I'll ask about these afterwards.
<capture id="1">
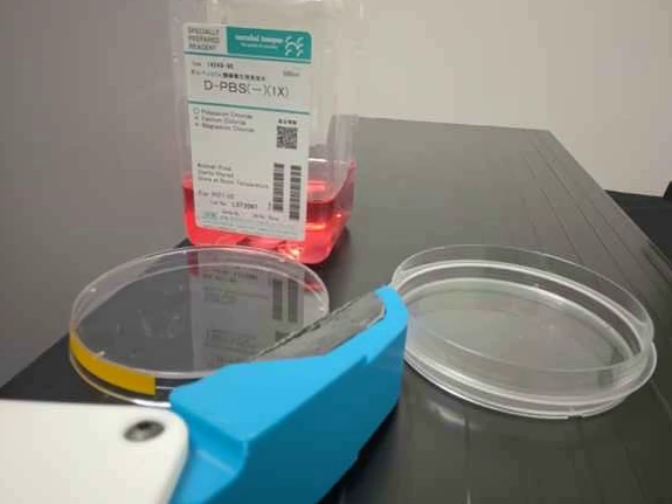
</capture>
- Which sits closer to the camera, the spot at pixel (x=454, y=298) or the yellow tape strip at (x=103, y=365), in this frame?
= yellow tape strip at (x=103, y=365)
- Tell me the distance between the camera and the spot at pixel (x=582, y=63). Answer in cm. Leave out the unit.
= 91
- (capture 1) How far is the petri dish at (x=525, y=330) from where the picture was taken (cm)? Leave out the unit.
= 21
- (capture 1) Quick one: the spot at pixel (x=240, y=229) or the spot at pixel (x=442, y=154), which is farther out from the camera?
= spot at pixel (x=442, y=154)
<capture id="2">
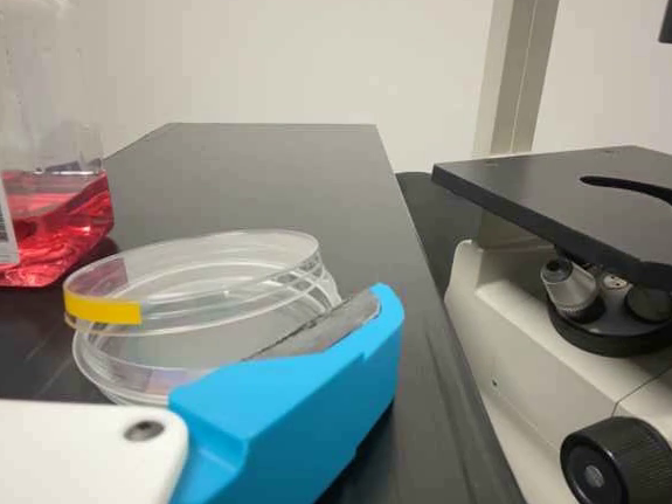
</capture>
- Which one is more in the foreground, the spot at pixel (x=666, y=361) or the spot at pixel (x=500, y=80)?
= spot at pixel (x=666, y=361)
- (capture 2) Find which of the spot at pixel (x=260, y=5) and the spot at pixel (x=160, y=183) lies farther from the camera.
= spot at pixel (x=260, y=5)
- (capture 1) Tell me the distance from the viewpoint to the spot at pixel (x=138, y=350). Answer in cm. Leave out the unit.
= 17
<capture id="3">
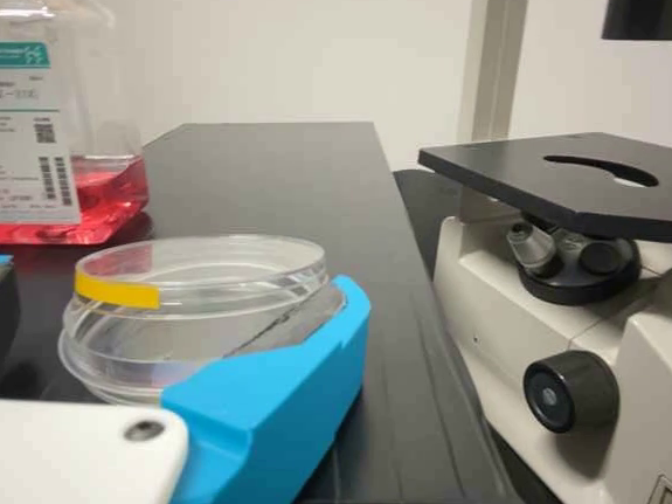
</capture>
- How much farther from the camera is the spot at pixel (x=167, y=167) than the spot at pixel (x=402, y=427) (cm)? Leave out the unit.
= 30
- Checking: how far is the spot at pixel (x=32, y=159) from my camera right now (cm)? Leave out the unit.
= 26
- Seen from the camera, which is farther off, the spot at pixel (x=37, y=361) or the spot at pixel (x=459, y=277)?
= spot at pixel (x=459, y=277)
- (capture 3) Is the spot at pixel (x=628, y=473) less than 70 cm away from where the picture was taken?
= yes
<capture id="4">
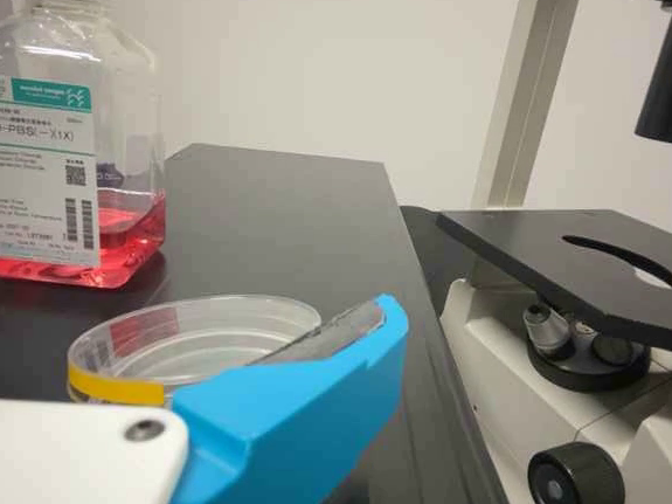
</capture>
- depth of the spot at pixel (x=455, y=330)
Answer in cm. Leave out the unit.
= 44
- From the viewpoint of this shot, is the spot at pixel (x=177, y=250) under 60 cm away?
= yes
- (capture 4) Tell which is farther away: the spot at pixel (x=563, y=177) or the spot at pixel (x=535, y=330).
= spot at pixel (x=563, y=177)
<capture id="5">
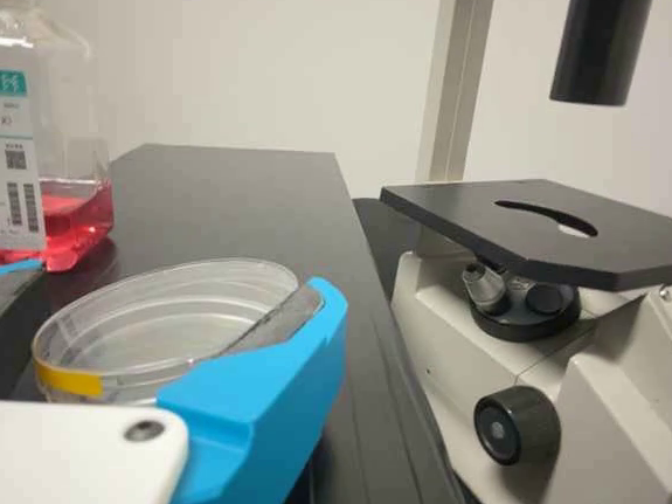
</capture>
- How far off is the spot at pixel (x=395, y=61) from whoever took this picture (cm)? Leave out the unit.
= 105
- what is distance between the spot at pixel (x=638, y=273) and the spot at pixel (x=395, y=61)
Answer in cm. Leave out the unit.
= 87
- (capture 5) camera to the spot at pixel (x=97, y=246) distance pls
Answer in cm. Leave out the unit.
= 33
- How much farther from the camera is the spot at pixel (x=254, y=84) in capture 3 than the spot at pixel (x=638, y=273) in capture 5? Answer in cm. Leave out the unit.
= 75
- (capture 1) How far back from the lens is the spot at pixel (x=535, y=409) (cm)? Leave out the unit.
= 16
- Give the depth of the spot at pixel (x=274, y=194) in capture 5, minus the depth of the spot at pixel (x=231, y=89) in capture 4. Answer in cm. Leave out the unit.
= -54
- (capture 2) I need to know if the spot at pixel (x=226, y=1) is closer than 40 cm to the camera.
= no
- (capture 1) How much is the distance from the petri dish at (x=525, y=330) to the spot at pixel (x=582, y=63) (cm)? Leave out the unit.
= 88
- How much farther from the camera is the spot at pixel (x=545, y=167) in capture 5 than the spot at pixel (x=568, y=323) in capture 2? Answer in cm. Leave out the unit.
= 80
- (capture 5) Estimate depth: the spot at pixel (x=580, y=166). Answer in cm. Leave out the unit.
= 111
